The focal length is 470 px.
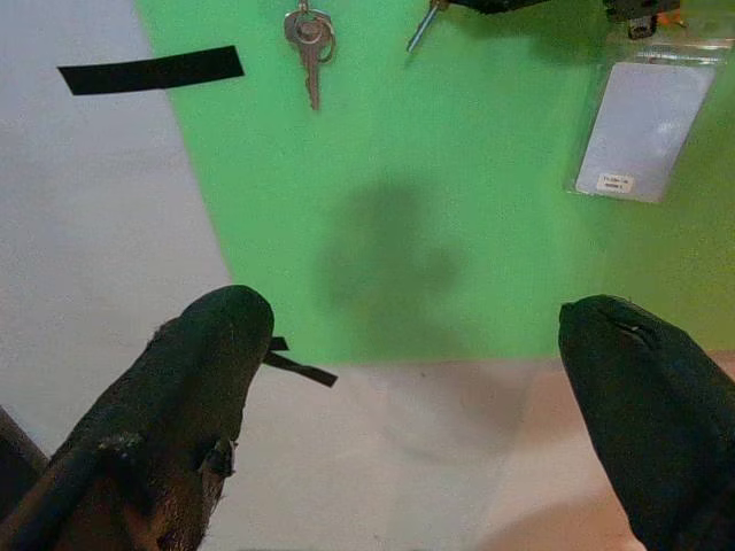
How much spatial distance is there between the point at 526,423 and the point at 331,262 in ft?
0.807

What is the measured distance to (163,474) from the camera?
0.061m

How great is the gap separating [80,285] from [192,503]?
357 mm

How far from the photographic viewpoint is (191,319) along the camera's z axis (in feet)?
0.264

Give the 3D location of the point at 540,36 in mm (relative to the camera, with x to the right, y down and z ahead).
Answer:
(86, -125, 240)

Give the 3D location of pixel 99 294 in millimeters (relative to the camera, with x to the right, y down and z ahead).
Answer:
(-216, 13, 366)

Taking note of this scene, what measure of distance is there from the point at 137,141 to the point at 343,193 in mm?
134

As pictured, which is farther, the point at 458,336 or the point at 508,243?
the point at 458,336

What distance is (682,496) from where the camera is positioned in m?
0.063

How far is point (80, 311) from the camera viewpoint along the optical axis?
378 mm

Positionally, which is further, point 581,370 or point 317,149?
point 317,149

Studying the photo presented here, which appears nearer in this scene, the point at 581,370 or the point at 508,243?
the point at 581,370

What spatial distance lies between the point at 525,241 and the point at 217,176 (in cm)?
20.9

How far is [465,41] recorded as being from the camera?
0.802 feet

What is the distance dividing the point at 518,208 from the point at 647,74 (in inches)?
3.90

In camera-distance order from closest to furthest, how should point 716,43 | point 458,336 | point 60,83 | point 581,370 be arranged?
1. point 581,370
2. point 716,43
3. point 60,83
4. point 458,336

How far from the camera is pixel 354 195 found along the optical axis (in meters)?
0.305

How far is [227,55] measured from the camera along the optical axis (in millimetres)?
257

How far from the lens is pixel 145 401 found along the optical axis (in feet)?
0.205

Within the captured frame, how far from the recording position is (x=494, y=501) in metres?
0.516

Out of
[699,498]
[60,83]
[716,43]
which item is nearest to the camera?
[699,498]

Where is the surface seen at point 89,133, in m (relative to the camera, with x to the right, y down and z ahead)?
(-0.178, -0.090, 0.290)

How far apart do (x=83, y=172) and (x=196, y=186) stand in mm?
75
